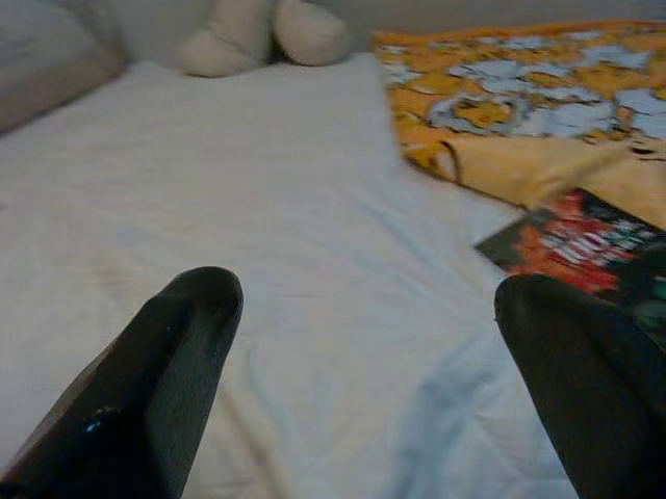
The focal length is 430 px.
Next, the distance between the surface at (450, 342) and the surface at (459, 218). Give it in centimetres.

Approx. 18cm

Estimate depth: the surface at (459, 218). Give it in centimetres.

Approx. 48cm

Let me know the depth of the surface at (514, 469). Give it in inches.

Approx. 11in

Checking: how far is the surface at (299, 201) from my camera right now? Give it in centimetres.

Approx. 55cm

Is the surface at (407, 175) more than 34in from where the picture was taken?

No

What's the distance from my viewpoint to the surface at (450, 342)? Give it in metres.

Approx. 0.35m

